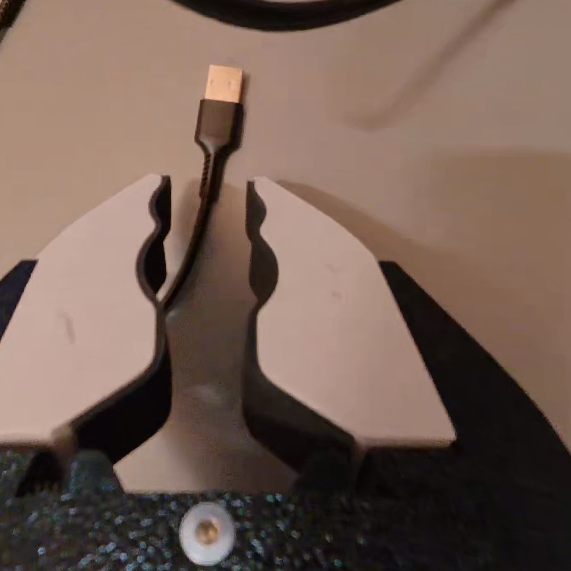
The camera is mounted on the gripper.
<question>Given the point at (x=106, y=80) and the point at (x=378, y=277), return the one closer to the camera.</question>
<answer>the point at (x=378, y=277)</answer>
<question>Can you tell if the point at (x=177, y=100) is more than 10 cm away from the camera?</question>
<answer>yes</answer>
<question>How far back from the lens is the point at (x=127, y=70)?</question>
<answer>about 15.2 cm</answer>
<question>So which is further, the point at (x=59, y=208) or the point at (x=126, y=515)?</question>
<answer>the point at (x=59, y=208)</answer>
